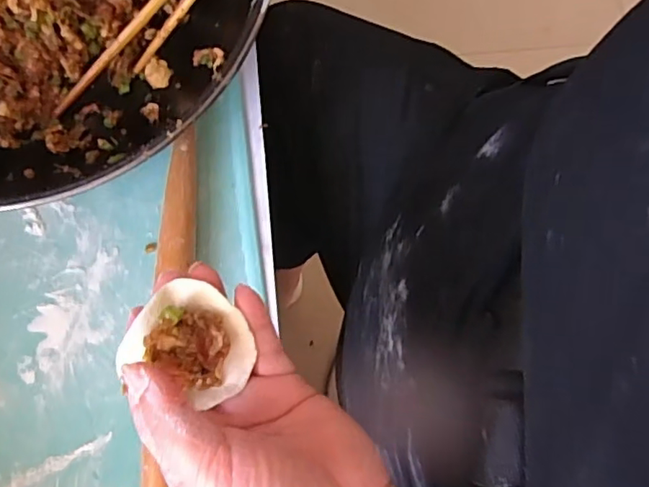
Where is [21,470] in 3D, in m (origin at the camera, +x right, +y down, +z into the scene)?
(-0.191, 0.143, 0.332)

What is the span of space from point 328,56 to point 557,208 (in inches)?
13.38

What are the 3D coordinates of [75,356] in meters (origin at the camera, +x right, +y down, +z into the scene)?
(-0.164, 0.074, 0.354)

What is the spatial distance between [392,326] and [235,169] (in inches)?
6.31

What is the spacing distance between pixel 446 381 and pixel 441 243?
0.253 ft

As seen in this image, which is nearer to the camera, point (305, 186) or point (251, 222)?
point (251, 222)

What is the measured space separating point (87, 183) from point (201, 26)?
0.200m

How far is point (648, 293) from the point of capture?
0.575 feet

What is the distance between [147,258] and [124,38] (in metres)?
0.146

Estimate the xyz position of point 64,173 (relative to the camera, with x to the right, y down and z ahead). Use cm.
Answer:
(-17.3, -4.6, 36.5)

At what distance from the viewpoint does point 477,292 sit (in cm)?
29.6

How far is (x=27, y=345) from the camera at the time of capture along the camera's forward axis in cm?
35.3

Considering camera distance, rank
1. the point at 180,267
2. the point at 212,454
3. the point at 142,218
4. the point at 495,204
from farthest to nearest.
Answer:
the point at 142,218 → the point at 180,267 → the point at 495,204 → the point at 212,454

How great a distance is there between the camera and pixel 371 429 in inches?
12.94

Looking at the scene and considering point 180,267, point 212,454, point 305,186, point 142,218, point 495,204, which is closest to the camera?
point 212,454

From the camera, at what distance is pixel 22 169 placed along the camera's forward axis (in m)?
0.370

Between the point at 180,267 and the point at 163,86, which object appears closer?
the point at 180,267

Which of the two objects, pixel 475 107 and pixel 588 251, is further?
pixel 475 107

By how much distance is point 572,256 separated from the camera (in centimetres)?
20.1

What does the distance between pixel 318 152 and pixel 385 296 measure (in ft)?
0.632

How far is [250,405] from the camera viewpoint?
0.239 m

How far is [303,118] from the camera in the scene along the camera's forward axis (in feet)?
1.636

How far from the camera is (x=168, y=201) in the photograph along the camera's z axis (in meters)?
0.366
